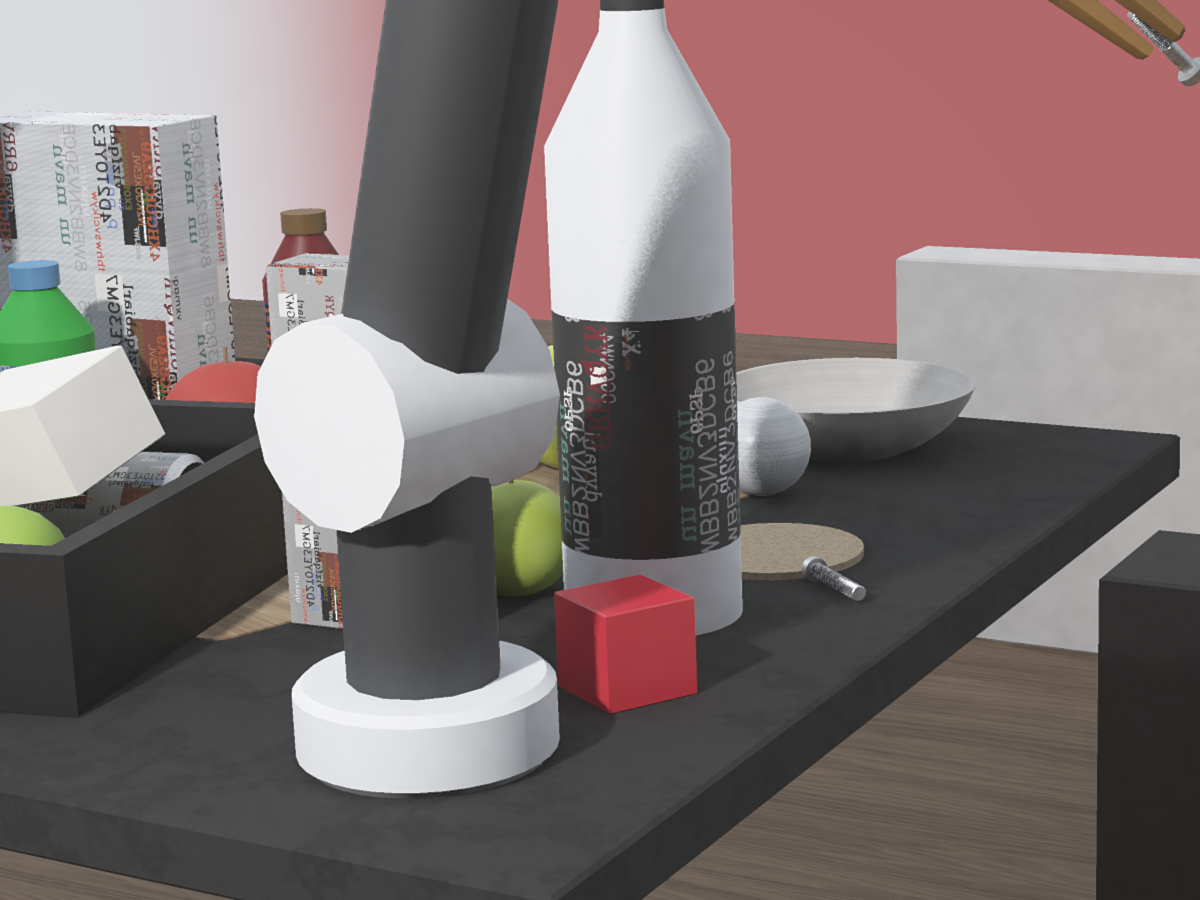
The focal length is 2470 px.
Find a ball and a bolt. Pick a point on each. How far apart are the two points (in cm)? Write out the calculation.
Ball: at (770, 446), depth ≈ 140.0 cm
Bolt: at (831, 578), depth ≈ 124.2 cm
Offset across the image ≈ 6.9 cm
Depth offset = 140.0 - 124.2 = 15.8 cm
Distance = sqrt(offset across the image^2 + depth offset^2) = sqrt(6.9^2 + 15.8^2) = 17.2 cm
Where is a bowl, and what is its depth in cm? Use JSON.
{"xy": [863, 395], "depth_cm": 159.4}
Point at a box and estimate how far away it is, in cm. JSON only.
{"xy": [70, 425], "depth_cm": 119.8}
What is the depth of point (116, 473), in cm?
128.1
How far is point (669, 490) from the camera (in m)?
1.167
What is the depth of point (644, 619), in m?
1.083
